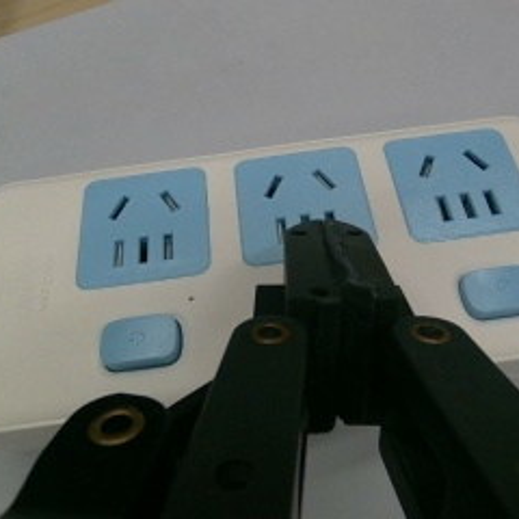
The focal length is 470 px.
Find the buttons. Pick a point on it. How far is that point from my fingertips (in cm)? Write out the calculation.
Where the fingertips would meet: pixel (332, 268), depth ≈ 11.2 cm
Buttons: pixel (143, 342), depth ≈ 10.6 cm
Ahead = object depth − fingertip depth = 10.6 − 11.2 = -0.6 cm
Right of the fingertips ≈ -4.3 cm
Down from the fingertips ≈ 1.7 cm
Total distance = √(ahead² + right² + down²) = √((-0.6)² + (-4.3)² + 1.7²) = 4.7 cm
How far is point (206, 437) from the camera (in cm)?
5.3
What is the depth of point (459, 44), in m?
0.20
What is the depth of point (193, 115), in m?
0.18
